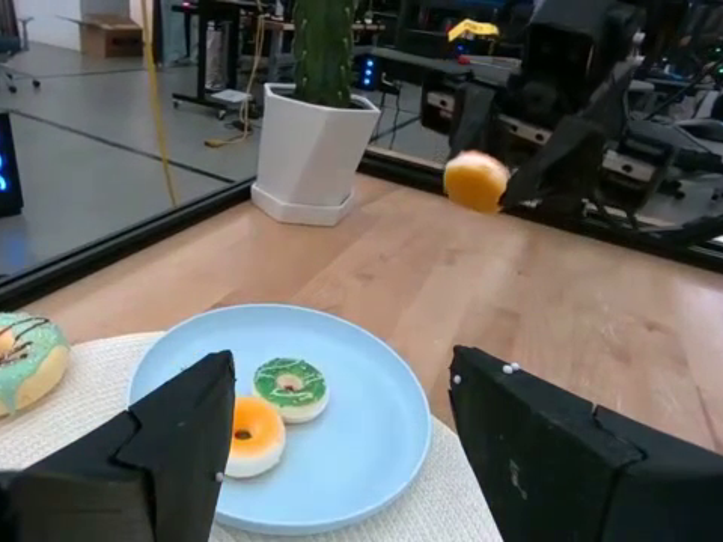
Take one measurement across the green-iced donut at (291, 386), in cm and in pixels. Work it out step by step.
Physical size ≈ 5.0 cm
Edge pixels: (265, 363), (320, 412)
Apparent size = √((320 - 265)² + (412 - 363)²) = 74 px
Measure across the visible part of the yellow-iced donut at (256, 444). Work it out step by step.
Physical size ≈ 4.4 cm
Edge pixels: (252, 476), (263, 400)
Apparent size = √((263 - 252)² + (476 - 400)²) = 77 px
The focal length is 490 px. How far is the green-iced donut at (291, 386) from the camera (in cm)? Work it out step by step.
Depth = focal length × physical size / apparent size = 490 × 5.0 / 74 = 33.1 cm
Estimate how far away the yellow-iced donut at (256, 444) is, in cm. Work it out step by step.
Depth = focal length × physical size / apparent size = 490 × 4.4 / 77 = 28.0 cm
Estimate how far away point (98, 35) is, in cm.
551.1
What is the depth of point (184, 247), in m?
0.503
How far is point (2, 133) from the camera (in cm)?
219.3
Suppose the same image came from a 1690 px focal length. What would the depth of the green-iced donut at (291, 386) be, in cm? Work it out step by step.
Depth = focal length × physical size / apparent size = 1690 × 5.0 / 74 = 114.2 cm
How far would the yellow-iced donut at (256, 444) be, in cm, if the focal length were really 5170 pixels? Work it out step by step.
Depth = focal length × physical size / apparent size = 5170 × 4.4 / 77 = 295.4 cm
